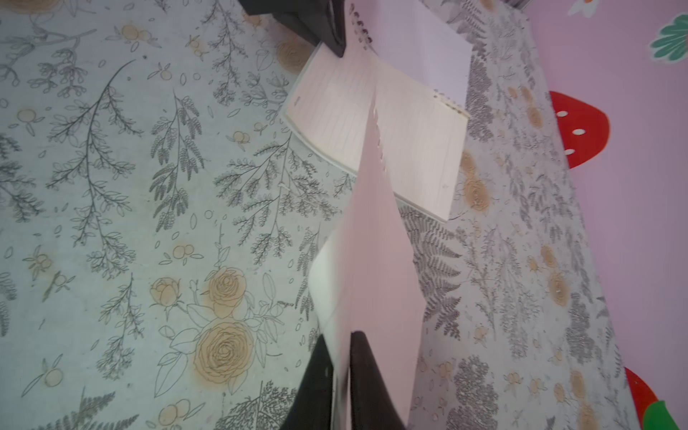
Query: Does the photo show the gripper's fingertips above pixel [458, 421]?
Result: yes
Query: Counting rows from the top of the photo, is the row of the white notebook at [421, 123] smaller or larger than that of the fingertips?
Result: smaller
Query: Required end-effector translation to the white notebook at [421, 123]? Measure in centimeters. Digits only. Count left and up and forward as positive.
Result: (-10.0, 4.4, 25.5)
